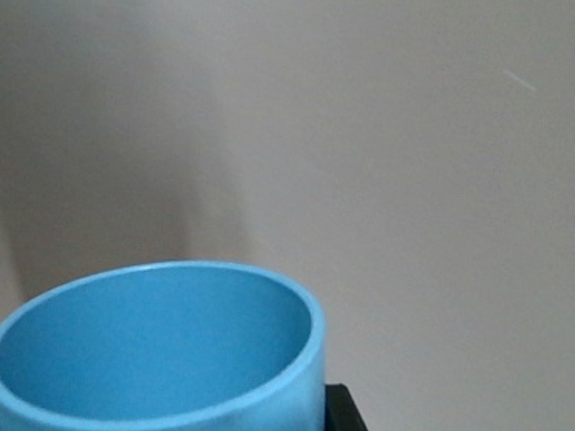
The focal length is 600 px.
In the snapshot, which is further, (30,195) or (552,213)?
(552,213)

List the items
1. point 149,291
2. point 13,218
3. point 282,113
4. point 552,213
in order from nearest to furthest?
point 149,291, point 13,218, point 282,113, point 552,213

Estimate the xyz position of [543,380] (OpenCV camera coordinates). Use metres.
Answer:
(0.109, 0.071, 0.275)

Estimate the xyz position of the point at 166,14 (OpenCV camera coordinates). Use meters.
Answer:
(-0.050, -0.082, 0.237)

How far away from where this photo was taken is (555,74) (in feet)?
0.892

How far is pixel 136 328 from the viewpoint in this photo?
166 mm

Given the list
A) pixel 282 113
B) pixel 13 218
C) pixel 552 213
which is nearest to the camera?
pixel 13 218

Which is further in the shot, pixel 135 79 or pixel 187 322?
pixel 135 79

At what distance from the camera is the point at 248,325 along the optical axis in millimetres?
166

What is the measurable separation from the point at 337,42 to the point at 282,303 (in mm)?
136

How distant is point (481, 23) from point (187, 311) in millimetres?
183

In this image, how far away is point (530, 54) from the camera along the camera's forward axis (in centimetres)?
26.9

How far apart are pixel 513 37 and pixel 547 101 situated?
0.031m

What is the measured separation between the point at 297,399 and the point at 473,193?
0.559 feet

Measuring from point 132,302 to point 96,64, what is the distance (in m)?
0.114

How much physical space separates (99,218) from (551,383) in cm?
20.5

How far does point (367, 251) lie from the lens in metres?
0.258

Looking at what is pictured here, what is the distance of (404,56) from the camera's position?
0.848 ft

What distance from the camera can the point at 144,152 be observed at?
0.237 meters

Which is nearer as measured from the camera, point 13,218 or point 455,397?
point 13,218

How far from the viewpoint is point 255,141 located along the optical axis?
246mm

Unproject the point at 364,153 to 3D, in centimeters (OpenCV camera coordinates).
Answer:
(3.1, -2.6, 25.6)

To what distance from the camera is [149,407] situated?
0.169 m
